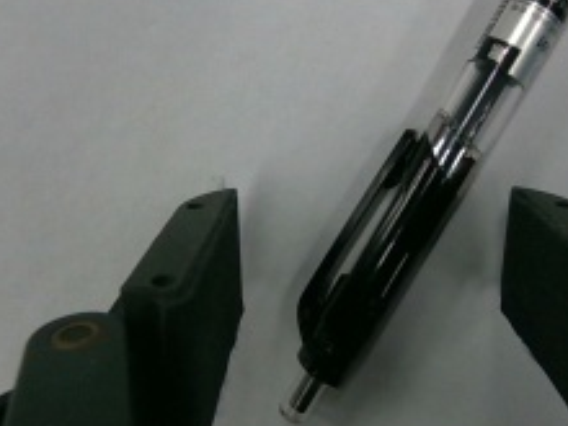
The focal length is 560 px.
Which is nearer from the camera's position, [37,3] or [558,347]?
[558,347]

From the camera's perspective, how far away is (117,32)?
11.3cm

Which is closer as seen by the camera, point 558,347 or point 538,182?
point 558,347

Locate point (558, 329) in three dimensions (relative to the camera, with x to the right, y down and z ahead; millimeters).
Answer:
(39, 16, 76)

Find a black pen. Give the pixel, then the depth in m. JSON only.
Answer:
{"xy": [427, 192], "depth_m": 0.102}

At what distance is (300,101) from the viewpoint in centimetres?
10.9

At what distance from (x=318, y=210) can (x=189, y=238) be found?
0.122 feet

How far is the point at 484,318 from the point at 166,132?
0.073 meters

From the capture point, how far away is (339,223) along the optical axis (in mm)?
110

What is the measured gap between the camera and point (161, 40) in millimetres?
111

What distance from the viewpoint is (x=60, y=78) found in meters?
0.115

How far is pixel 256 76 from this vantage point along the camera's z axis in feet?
0.359

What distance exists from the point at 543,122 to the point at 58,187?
98 millimetres

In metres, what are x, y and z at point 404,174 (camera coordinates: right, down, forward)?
(0.023, -0.007, 0.104)

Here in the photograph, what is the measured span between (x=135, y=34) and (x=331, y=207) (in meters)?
0.052

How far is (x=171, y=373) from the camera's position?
6.7 cm

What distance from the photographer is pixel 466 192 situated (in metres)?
0.104
